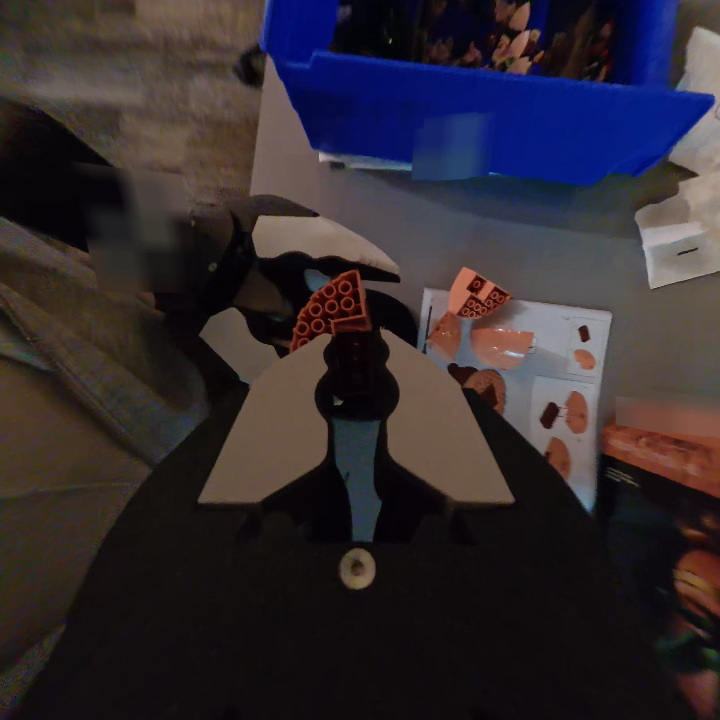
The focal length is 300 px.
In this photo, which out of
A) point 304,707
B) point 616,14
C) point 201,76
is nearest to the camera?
point 304,707

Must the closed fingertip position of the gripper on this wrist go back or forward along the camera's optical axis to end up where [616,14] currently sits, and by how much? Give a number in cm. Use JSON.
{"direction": "forward", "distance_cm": 13.4}

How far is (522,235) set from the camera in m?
0.29

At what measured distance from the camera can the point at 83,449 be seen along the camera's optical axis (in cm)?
18.2

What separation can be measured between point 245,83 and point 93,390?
1.26 metres

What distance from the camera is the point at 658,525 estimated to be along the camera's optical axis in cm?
22.3

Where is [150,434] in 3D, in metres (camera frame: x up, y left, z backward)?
(-0.051, 0.143, -0.206)

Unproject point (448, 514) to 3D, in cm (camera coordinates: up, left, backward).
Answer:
(-3.2, -1.8, -6.2)

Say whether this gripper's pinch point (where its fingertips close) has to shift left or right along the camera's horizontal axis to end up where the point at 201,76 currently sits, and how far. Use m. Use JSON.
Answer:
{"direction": "left", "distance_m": 0.525}

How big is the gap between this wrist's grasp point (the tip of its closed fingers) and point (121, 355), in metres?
0.17

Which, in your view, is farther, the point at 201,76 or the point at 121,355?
the point at 201,76

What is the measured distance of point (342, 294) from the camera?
145 millimetres

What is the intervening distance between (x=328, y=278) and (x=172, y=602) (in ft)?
0.55

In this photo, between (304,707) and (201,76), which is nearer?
(304,707)

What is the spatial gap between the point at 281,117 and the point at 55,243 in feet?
0.81

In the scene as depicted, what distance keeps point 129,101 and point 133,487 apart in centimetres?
140.7

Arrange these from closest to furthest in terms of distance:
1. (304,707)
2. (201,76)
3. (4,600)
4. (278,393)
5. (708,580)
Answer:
(304,707), (278,393), (4,600), (708,580), (201,76)

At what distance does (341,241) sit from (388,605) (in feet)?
0.47

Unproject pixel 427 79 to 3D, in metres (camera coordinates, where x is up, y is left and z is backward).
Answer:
(0.179, -0.043, -0.193)

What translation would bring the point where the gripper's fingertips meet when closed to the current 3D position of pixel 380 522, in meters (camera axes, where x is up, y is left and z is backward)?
(-0.170, -0.021, -0.154)

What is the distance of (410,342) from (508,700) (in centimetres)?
26.0

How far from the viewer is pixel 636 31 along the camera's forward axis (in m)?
0.25

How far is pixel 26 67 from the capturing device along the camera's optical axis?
1.04m

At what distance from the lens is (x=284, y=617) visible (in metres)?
0.04

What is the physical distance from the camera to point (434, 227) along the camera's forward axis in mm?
296

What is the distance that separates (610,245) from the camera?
11.31 inches

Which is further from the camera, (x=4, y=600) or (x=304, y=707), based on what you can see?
(x=4, y=600)
